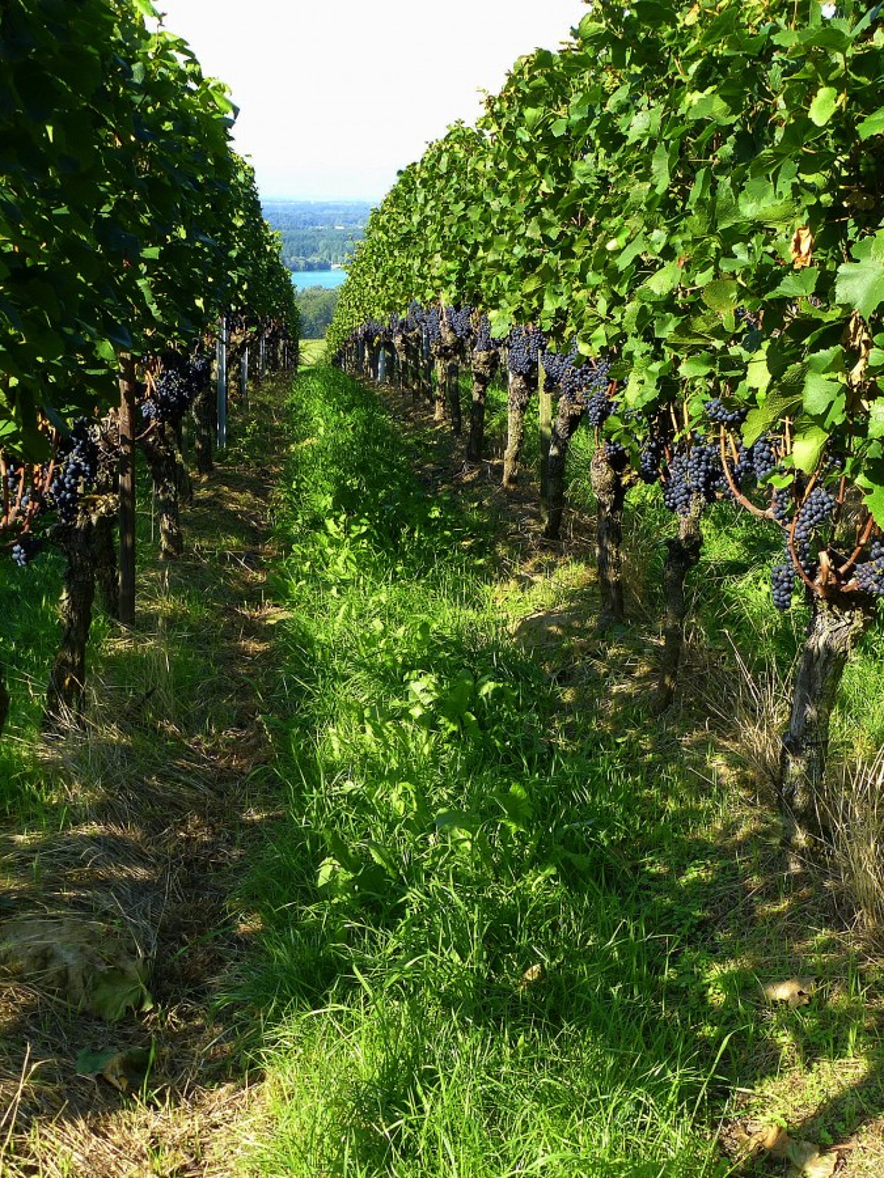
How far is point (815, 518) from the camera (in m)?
3.838
